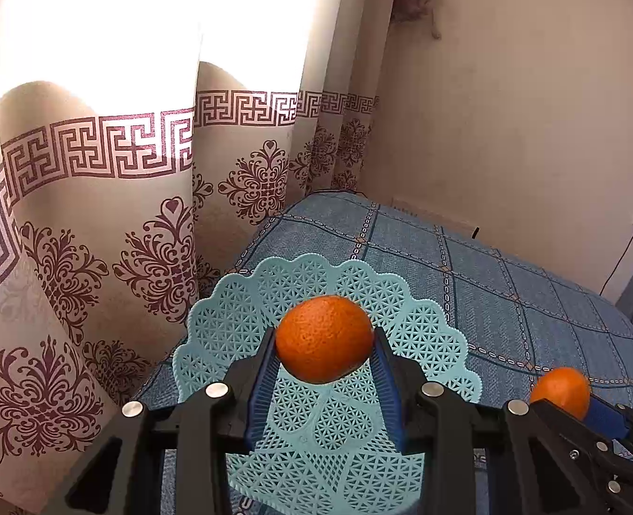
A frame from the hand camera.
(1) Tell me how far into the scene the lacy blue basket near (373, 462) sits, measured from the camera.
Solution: 16.6 cm
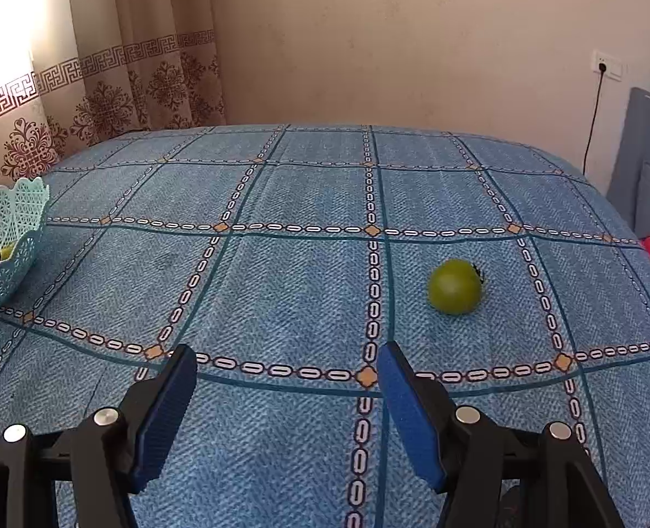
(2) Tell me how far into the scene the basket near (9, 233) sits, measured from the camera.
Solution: 25.7 cm
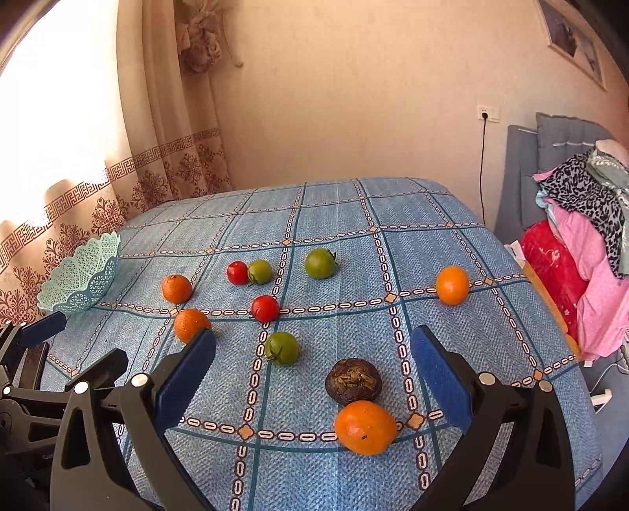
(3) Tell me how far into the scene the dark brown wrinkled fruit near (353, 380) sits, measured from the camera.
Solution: 15.2 cm
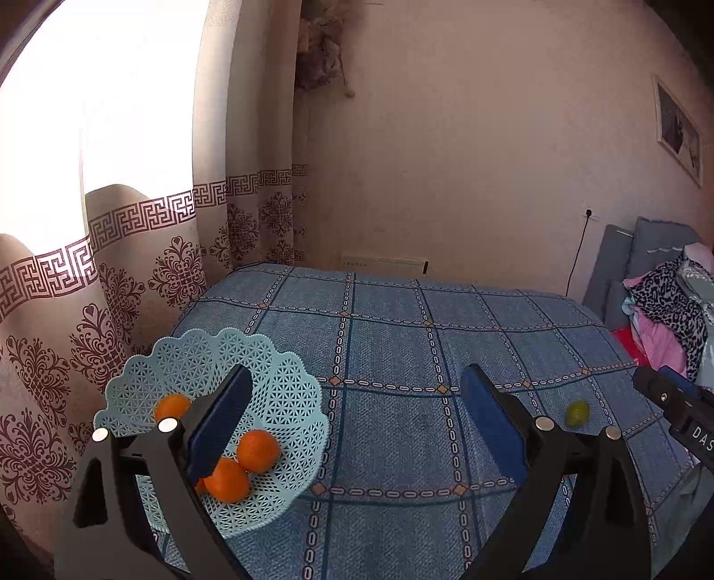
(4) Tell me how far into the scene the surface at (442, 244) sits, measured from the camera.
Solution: 125.2 cm
